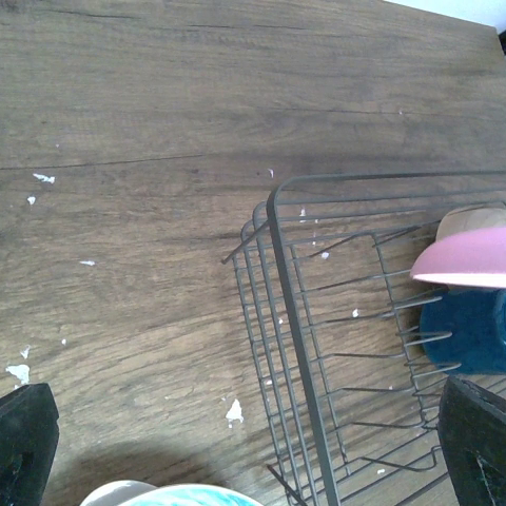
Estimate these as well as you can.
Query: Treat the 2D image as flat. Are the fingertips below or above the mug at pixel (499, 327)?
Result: below
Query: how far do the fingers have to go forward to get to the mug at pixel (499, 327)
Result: 22.7 centimetres
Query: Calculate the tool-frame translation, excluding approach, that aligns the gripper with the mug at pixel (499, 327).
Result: right: 22.2 centimetres / down: 13.5 centimetres
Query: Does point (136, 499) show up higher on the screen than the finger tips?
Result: no
